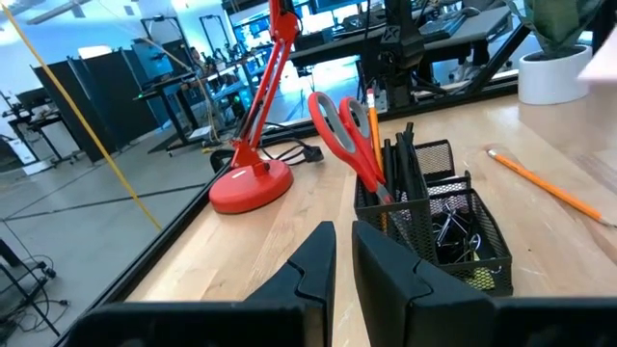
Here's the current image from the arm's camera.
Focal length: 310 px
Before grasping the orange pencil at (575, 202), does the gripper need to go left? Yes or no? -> no
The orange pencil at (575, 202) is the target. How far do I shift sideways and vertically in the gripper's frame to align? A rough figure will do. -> Move the gripper 24 centimeters right and 7 centimeters down.
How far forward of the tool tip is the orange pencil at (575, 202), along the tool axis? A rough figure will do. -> Around 18 centimeters to go.
